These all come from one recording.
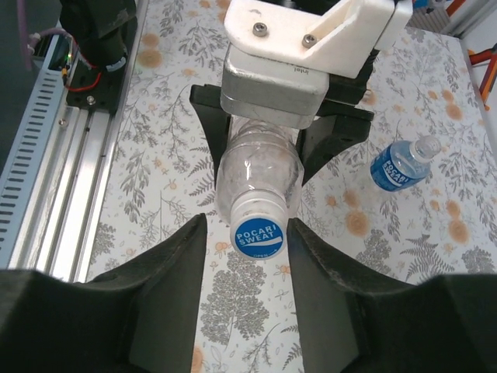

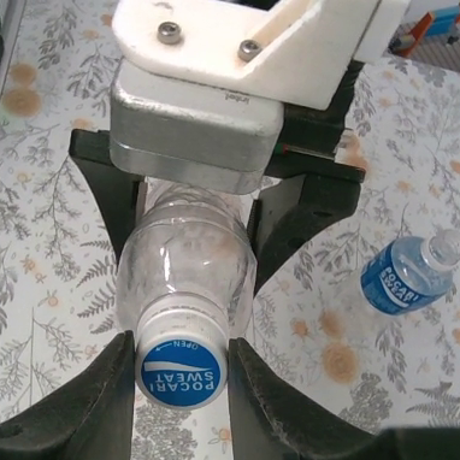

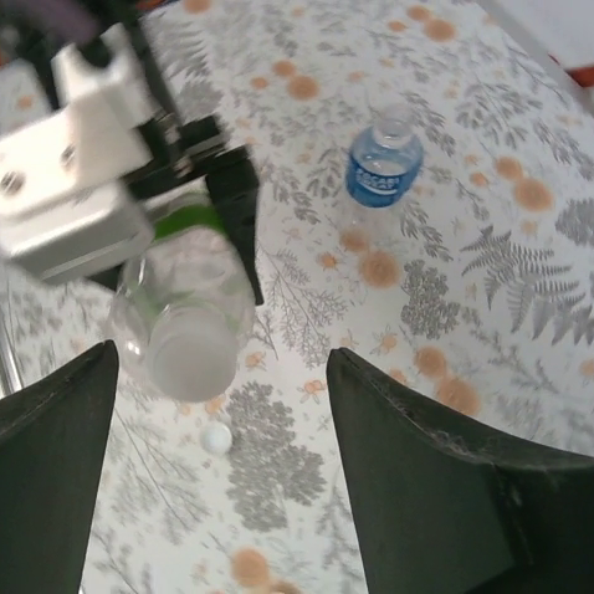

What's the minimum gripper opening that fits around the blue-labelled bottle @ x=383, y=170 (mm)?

76

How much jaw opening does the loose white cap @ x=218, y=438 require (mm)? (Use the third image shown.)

29

